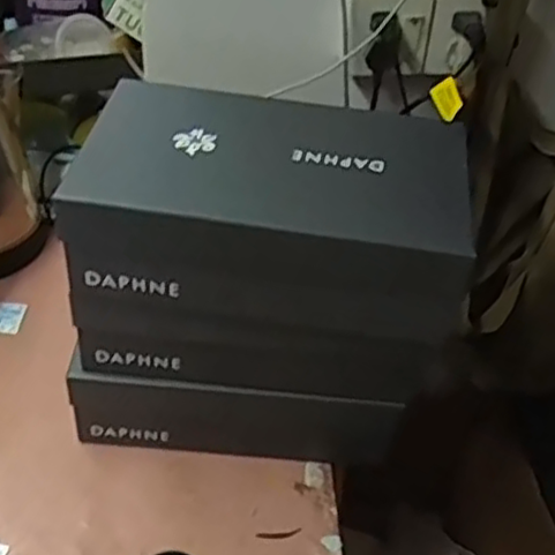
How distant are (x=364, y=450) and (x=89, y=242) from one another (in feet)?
1.11

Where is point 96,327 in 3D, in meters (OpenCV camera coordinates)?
(-0.150, 0.041, 0.655)

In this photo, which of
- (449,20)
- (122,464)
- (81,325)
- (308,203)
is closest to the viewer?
(308,203)

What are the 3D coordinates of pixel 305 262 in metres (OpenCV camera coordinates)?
(0.020, -0.011, 0.569)

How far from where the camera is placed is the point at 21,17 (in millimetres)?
1200

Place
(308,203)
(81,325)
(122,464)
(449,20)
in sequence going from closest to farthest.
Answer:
(308,203) → (81,325) → (122,464) → (449,20)

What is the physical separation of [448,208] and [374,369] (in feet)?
0.49

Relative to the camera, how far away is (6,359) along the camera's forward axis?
2.745 feet

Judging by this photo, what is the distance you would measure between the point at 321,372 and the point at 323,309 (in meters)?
0.09

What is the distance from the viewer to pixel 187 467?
744 mm

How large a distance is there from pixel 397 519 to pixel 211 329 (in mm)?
889

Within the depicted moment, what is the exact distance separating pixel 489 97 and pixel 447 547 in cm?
78.1

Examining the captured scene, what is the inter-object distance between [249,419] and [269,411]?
22 mm

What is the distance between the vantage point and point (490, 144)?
0.90 meters

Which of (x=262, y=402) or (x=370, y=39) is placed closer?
(x=262, y=402)

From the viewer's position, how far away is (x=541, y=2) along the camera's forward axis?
852 millimetres

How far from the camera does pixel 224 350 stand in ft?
2.18

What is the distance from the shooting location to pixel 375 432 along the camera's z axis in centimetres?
73.9

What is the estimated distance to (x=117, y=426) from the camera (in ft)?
2.42

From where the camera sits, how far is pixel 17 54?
1.09m

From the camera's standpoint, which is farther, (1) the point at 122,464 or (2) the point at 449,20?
(2) the point at 449,20

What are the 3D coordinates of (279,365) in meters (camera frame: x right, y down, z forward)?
(0.002, 0.074, 0.671)

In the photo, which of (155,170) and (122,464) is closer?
(155,170)
